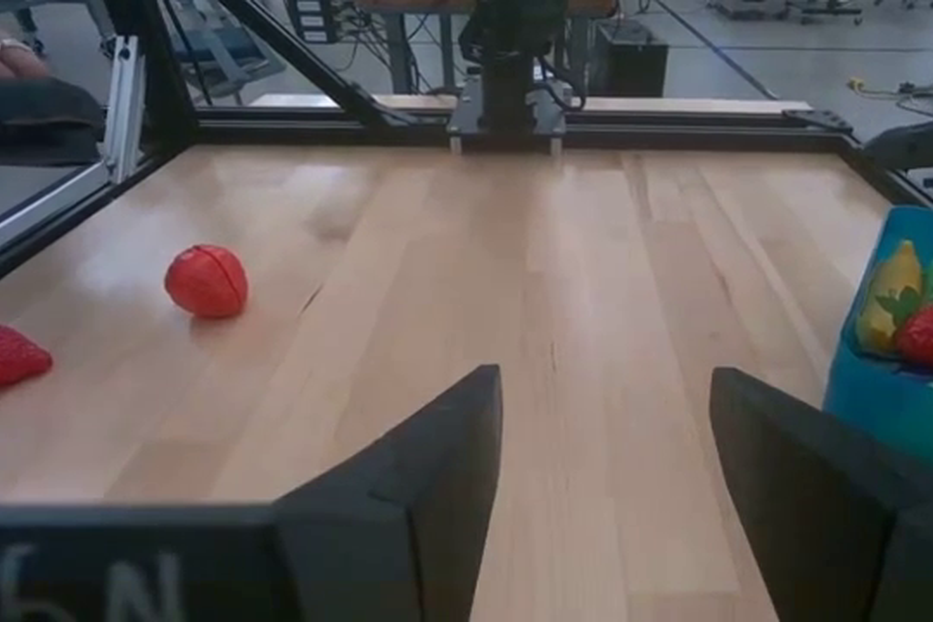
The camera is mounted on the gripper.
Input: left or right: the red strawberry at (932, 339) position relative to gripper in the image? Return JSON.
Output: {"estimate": "right"}
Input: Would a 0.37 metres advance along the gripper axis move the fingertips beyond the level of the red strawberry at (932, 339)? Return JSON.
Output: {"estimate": true}
